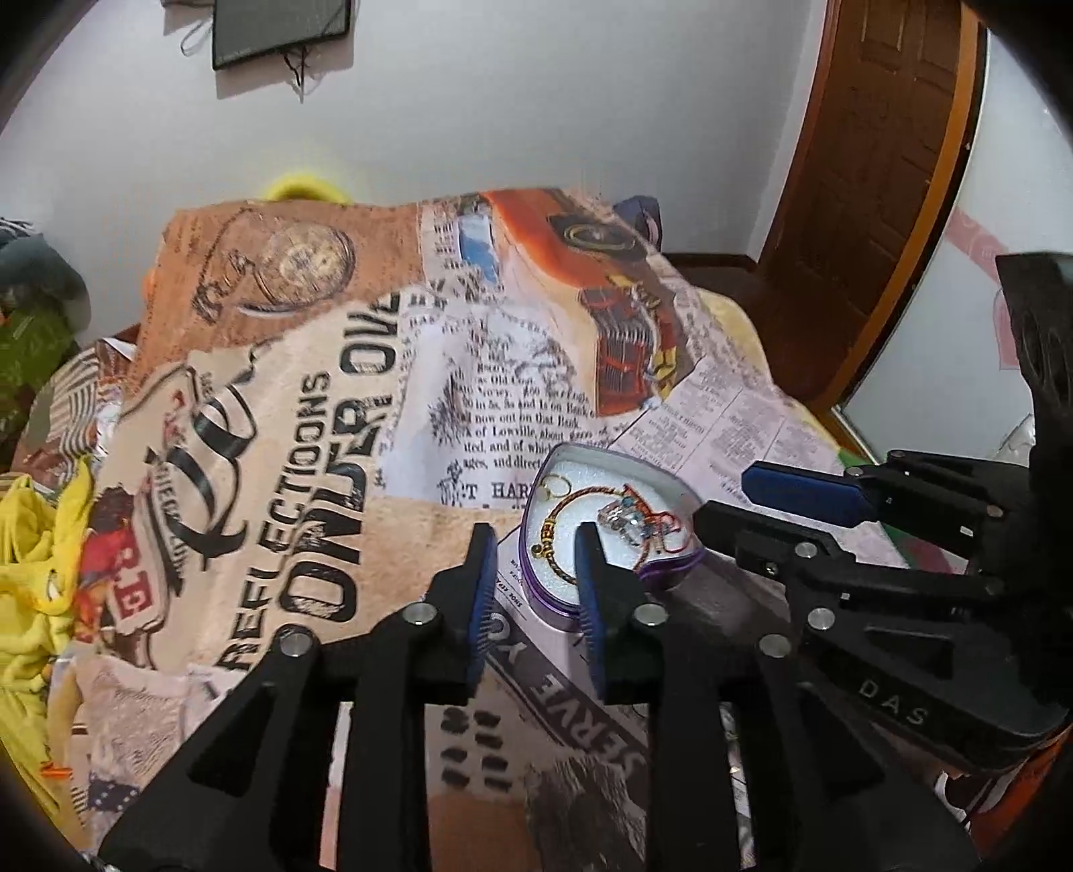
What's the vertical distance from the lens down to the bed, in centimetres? ~18.3 cm
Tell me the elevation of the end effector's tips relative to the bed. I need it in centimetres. ~6.8 cm
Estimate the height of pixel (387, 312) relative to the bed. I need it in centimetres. ~3.2 cm
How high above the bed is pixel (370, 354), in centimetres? ~2.2 cm
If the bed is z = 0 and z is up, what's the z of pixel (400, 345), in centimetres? ~2.2 cm
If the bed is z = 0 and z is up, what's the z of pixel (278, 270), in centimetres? ~1.9 cm
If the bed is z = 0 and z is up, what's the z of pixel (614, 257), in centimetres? ~0.0 cm
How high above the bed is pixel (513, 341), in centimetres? ~1.6 cm
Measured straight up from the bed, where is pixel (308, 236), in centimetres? ~4.0 cm
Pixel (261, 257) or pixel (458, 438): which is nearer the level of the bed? Pixel (458, 438)
